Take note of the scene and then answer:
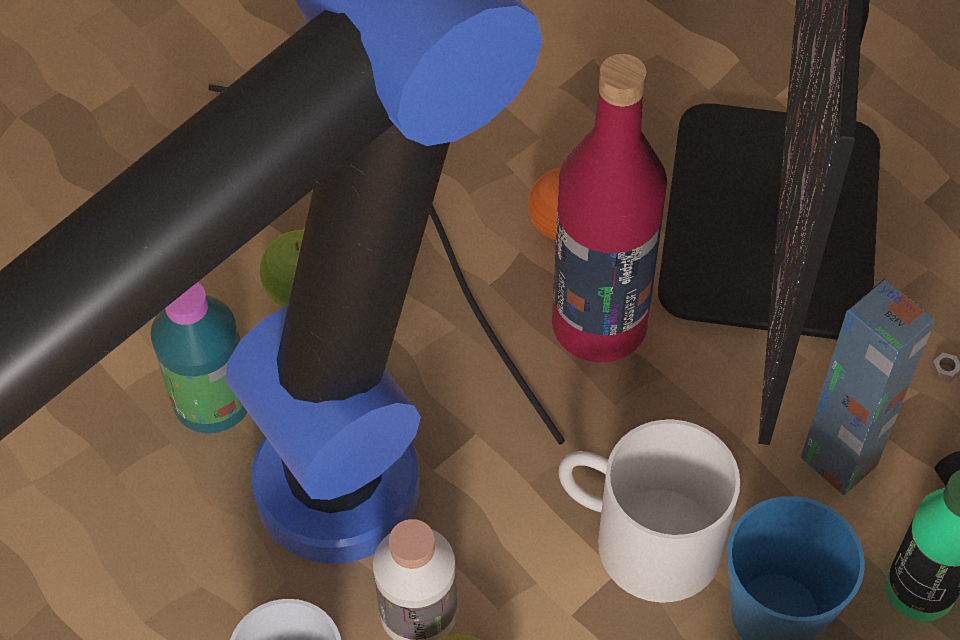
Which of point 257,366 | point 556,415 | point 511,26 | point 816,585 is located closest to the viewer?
point 511,26

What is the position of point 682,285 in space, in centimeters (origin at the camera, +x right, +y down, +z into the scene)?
(16.2, -2.8, 137.2)

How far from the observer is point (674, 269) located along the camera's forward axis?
4.528ft

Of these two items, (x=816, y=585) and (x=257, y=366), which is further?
(x=816, y=585)

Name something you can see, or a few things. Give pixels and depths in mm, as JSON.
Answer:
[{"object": "monitor", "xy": [744, 203], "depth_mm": 1415}, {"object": "bottle", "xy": [608, 224], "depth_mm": 1190}]

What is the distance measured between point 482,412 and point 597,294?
0.136 meters

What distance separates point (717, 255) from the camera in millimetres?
1387

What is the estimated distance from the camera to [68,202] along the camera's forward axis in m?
1.434

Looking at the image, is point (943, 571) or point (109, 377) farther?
point (109, 377)

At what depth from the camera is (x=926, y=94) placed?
4.885ft

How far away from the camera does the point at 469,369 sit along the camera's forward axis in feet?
4.405

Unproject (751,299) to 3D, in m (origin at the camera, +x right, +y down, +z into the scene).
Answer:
(0.216, -0.016, 1.364)

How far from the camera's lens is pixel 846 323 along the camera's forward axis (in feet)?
3.724

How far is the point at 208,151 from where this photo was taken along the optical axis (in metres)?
0.897

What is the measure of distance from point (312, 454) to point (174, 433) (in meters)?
0.236

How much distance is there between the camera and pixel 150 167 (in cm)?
90.5

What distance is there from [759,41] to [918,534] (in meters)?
0.543

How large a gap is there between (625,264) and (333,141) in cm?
37.7
